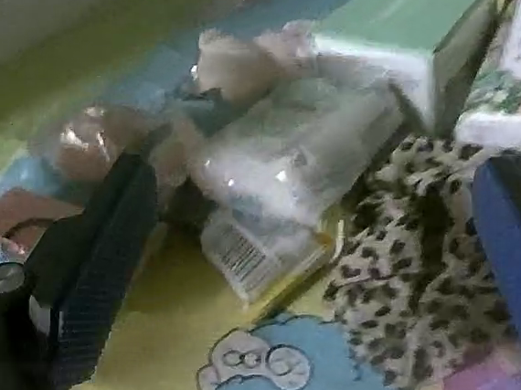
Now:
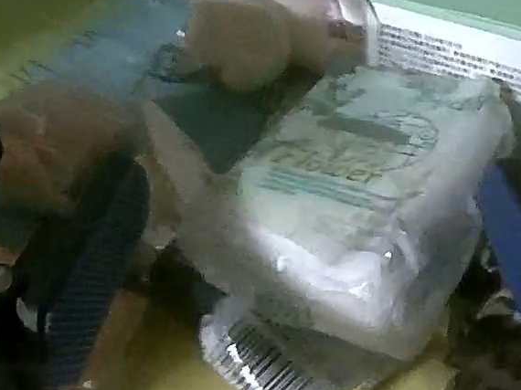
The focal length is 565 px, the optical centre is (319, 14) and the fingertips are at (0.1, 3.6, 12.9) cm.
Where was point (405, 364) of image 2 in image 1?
[320, 238]
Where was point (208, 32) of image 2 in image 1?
[212, 65]
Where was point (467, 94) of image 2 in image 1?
[365, 86]
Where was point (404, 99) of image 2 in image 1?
[322, 90]
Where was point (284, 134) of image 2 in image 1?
[251, 113]
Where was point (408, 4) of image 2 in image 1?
[336, 38]
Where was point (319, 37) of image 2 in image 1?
[290, 68]
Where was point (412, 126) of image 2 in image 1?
[322, 103]
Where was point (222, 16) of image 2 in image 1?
[222, 54]
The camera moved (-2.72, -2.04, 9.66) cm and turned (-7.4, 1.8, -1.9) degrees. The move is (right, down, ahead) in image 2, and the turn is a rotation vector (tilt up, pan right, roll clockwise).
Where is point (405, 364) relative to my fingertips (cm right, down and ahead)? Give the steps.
Same point in image 1: (320, 238)
Lens distortion: too large to triangulate
Estimated depth ~ 12.9 cm
Right of the camera ~ 2.3 cm
Down from the camera ~ 9.4 cm
From the fingertips = (right, down, depth) - fingertips = (2.3, 9.4, 12.9) - (0.1, 3.6, 12.9) = (2.2, 5.8, 0.0) cm
Between the fingers? no
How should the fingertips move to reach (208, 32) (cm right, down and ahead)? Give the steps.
Same point in image 1: (212, 65)
Lens distortion: small
Without the rotation = (212, 65) rotated by (7.4, -1.8, 1.9) degrees = (193, -12)
Disparity in y = -12 - 32 = -44 px
Pixels from centre = -12 - 14 = -26 px
Depth = (focal length * move down - pixels from centre * move ahead) / disparity = (565 * (-2.04) - (-26) * 9.66) / (-44) = (-1152.6 - (-251.16)) / (-44) = -901.44 / (-44) = 20.5 cm
Right of the camera = (x - centre x) * depth / focal length = (208 - 319) * 20.5 / 565 = -4.0 cm
Down from the camera = (y - centre y) * depth / focal length = (32 - 14) * 20.5 / 565 = 0.7 cm
From the fingertips = (right, down, depth) - fingertips = (-4.0, 0.7, 20.5) - (0.1, 3.6, 12.9) = (-4.1, -2.9, 7.6) cm
Between the fingers? no
